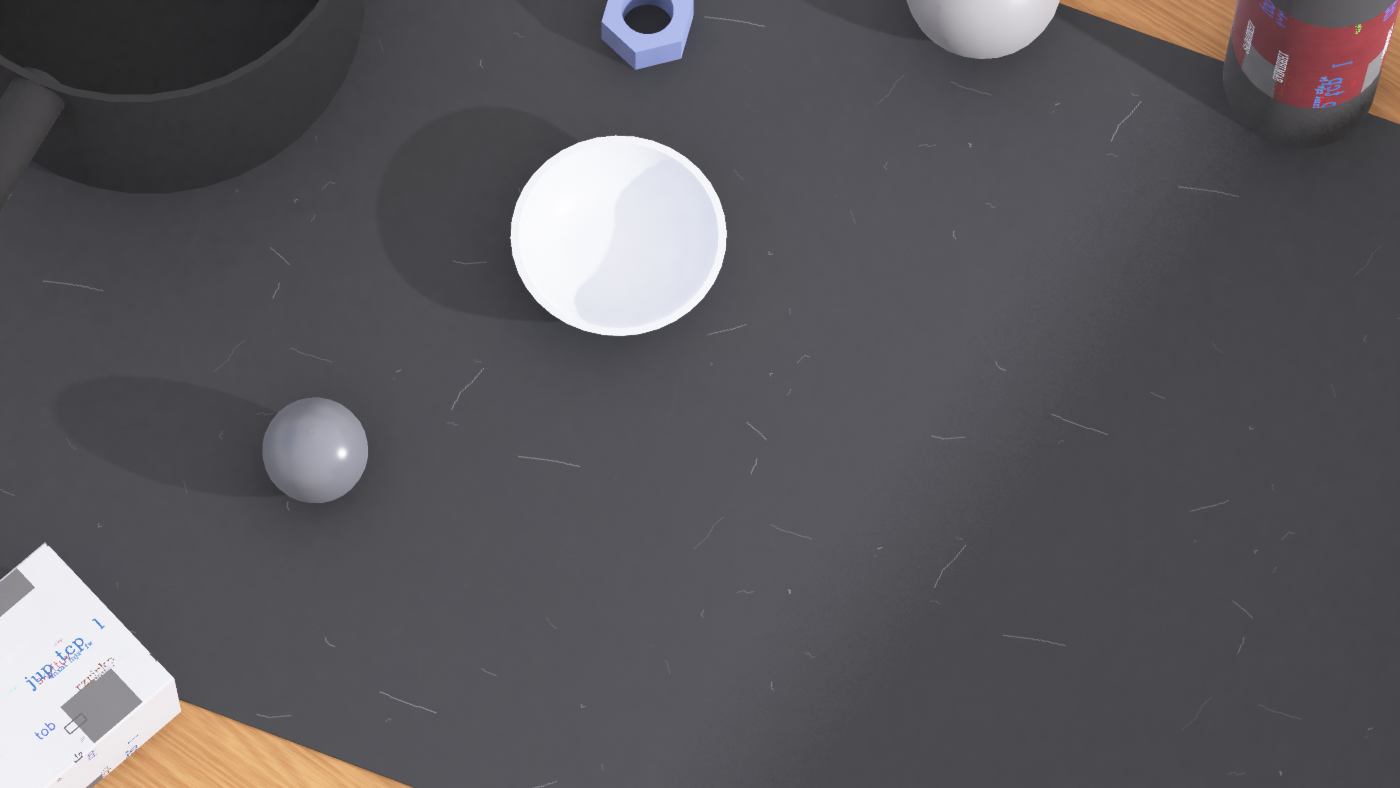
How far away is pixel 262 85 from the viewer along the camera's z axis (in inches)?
93.22

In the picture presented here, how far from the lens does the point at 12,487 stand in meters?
2.390

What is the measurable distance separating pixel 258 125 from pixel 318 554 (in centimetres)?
16.6

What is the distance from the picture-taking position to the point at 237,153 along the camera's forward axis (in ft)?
7.923

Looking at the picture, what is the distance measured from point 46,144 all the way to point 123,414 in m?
0.108

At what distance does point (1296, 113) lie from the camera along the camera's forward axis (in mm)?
2415

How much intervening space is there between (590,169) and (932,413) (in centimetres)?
16.2

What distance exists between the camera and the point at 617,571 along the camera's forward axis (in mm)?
2381

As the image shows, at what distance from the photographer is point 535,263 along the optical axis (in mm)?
2411

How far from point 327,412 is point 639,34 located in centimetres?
20.3

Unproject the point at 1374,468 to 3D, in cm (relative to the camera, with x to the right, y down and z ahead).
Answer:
(25.7, 2.8, 240.0)

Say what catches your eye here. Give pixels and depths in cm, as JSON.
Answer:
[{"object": "ball", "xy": [315, 450], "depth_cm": 235.6}]

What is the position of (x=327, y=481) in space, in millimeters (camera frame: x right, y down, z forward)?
(-140, 33, 2361)

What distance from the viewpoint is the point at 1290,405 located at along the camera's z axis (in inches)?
94.82

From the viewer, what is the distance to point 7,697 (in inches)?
91.26
